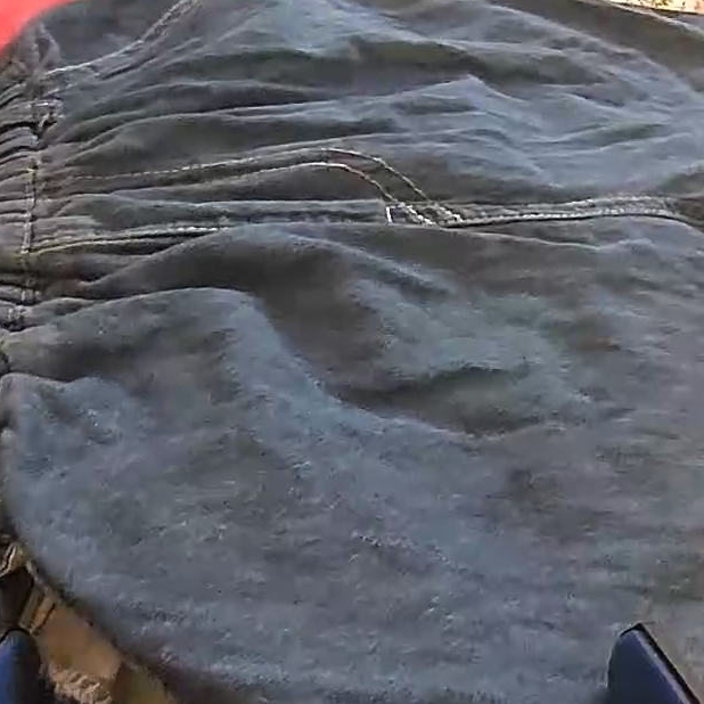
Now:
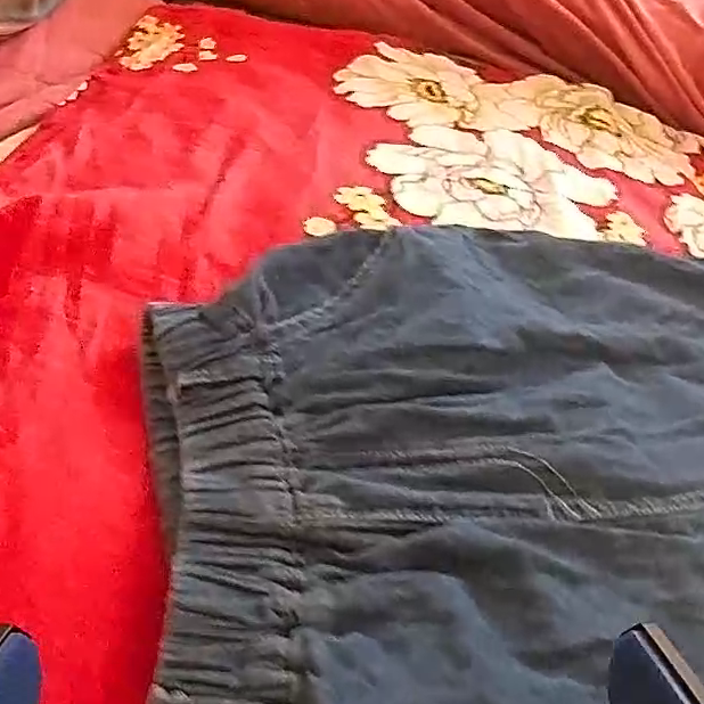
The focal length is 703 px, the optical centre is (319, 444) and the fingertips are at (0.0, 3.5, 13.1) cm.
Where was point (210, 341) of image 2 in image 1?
out of view
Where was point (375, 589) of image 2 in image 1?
[117, 316]
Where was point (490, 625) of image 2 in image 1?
[290, 353]
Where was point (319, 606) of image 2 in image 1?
[37, 344]
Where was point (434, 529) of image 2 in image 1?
[213, 236]
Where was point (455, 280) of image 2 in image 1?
[277, 1]
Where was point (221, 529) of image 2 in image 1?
out of view
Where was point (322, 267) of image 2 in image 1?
[125, 17]
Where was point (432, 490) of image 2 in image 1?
[221, 201]
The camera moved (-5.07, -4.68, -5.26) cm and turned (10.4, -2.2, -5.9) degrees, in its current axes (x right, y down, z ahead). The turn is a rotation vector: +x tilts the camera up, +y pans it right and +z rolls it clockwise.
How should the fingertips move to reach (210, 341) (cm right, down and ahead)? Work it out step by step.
Same point in image 1: out of view, so can't triangulate
Depth ≈ 26.4 cm
Right of the camera = (x - centre x) · depth / focal length = (210 - 319) · 26.4 / 703 = -4.1 cm
Down from the camera = (y - centre y) · depth / focal length = (341 - 444) · 26.4 / 703 = -3.9 cm
Offset = (right, down, depth) - fingertips = (-4.1, -3.9, 26.4) - (0.0, 3.5, 13.1) = (-4.1, -7.4, 13.3) cm
Between the fingers? no
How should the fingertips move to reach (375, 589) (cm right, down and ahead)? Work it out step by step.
Same point in image 1: (117, 316)
Lens distortion: small
Without the rotation = (117, 316) rotated by (-10.4, 2.2, 5.9) degrees = (157, 427)
Parallax in x = 157 - 375 = -218 px
Pixels from centre = 157 - 319 = -162 px
Depth = (focal length · move right - pixels from centre · move ahead) / parallax = (703 · (-5.07) - (-162) · (-5.26)) / (-218) = (-3564.21 - 852.12) / (-218) = -4416.33 / (-218) = 20.3 cm
Right of the camera = (x - centre x) · depth / focal length = (375 - 319) · 20.3 / 703 = 1.6 cm
Down from the camera = (y - centre y) · depth / focal length = (589 - 444) · 20.3 / 703 = 4.2 cm
Offset = (right, down, depth) - fingertips = (1.6, 4.2, 20.3) - (0.0, 3.5, 13.1) = (1.6, 0.7, 7.2) cm
Between the fingers? no
